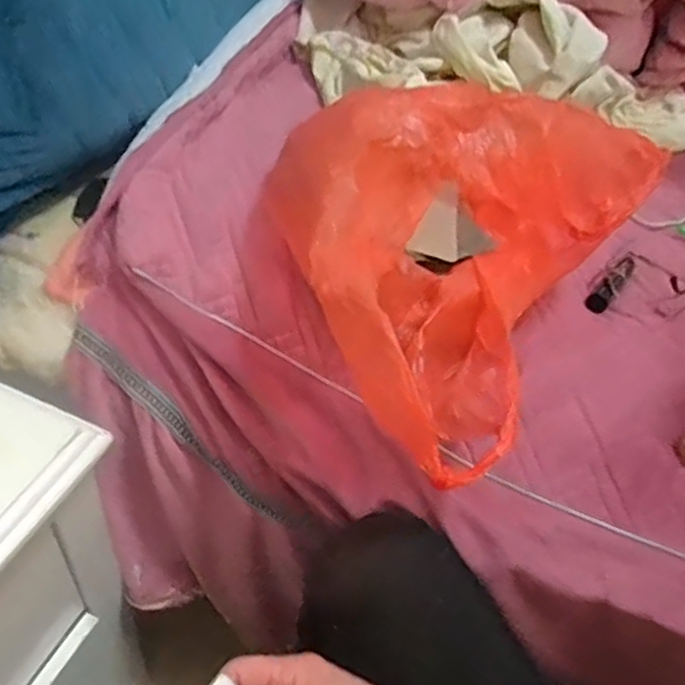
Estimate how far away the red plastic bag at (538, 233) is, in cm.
53.5
